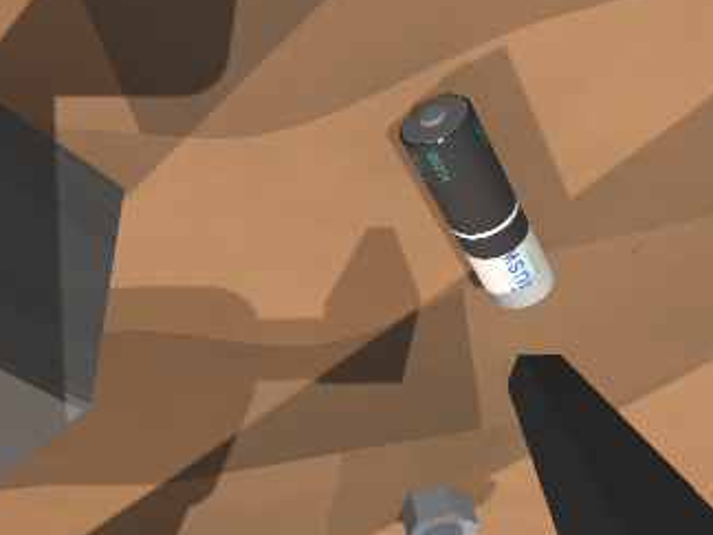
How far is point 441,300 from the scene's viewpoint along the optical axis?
181 mm

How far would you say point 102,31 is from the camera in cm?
12.3

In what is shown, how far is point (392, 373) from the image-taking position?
0.644 feet

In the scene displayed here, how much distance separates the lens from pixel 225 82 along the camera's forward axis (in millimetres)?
134

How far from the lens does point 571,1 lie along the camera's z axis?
13.7cm

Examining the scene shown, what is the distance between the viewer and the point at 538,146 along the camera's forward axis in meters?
0.157

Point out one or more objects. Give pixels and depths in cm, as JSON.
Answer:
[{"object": "nut", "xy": [439, 509], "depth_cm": 22.8}, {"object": "battery", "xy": [476, 199], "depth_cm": 14.4}]

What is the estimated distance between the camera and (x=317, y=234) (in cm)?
16.2

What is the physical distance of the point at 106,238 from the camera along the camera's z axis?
12.9 cm
